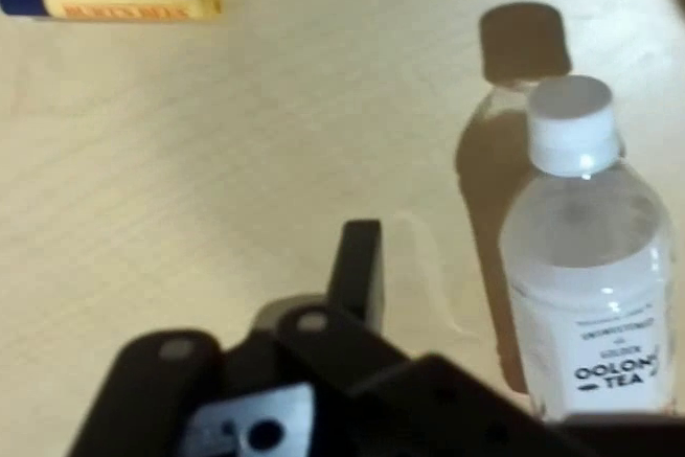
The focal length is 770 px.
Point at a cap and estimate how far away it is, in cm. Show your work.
Location: (573, 123)
Endpoints: (528, 133), (614, 119)
Size in the image = sqrt((614 - 528)^2 + (133 - 119)^2) = 87 px
True size ≈ 3.0 cm
Distance = focal length * true size / size in the image = 770 * 3.0 / 87 = 26.6 cm
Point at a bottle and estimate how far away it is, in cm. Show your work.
Location: (587, 231)
Endpoints: (501, 252), (671, 239)
Size in the image = sqrt((671 - 501)^2 + (252 - 239)^2) = 170 px
True size ≈ 6.0 cm
Distance = focal length * true size / size in the image = 770 * 6.0 / 170 = 27.2 cm
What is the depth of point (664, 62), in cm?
30.4
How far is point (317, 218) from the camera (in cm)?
33.1
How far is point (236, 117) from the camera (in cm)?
29.9
